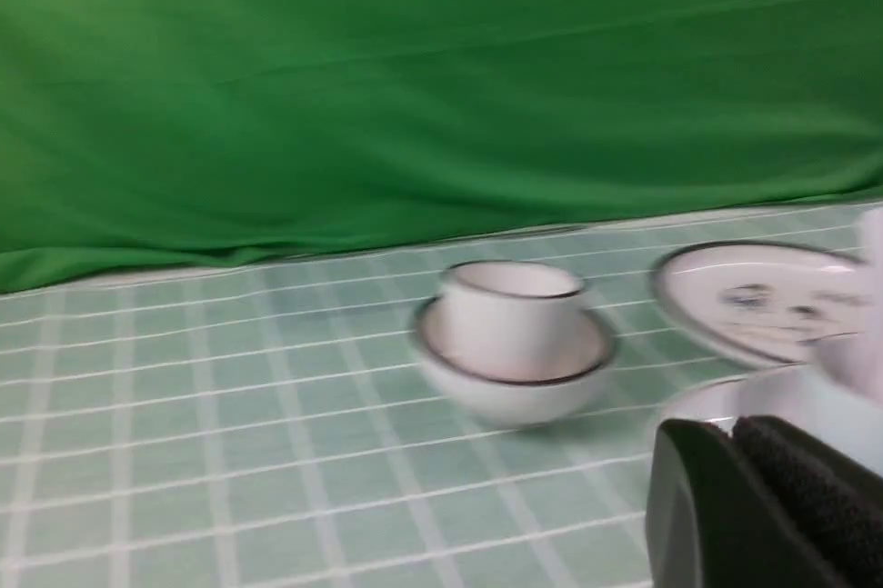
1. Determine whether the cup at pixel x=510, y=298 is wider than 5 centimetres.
yep
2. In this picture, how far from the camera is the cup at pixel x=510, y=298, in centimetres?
41.7 centimetres
